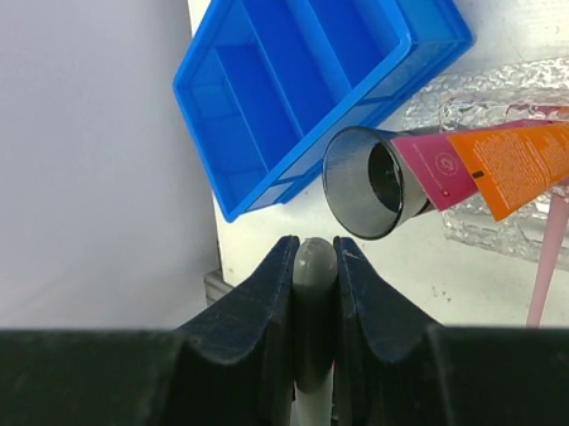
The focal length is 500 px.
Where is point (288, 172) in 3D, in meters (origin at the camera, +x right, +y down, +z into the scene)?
(0.004, -0.041, 0.492)

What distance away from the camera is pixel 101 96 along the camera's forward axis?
0.74 meters

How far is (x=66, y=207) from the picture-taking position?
740 mm

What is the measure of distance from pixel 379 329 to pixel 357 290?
0.02 m

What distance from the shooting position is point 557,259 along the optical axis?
0.881 ft

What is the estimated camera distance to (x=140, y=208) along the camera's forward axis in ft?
2.64

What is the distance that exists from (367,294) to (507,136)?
18.0 cm

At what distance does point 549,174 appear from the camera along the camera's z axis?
0.782 ft

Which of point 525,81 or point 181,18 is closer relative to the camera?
point 525,81

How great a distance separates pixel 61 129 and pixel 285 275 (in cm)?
69.8

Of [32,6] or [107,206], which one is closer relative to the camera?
[32,6]

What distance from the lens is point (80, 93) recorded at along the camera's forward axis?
0.72 metres

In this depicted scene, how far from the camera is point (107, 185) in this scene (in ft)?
2.52

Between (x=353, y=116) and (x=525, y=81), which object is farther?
(x=353, y=116)

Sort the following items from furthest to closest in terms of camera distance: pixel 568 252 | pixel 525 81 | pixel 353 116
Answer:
pixel 353 116 → pixel 525 81 → pixel 568 252

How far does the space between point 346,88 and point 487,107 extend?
0.735 ft

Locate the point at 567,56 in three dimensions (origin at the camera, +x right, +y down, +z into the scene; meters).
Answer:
(0.191, -0.106, 0.314)

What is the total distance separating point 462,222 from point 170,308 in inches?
25.38

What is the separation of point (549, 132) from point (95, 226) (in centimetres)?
67.3

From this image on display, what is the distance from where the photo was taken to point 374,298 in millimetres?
93

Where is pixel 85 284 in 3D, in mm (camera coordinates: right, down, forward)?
(-297, 106, 776)

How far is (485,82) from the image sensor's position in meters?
0.37

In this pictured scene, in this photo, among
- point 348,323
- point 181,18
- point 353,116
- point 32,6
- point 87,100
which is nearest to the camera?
point 348,323
